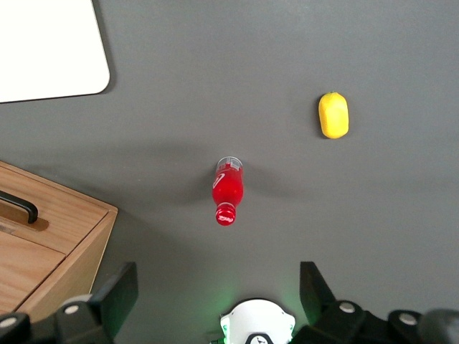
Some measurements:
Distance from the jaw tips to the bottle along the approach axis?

0.283 m

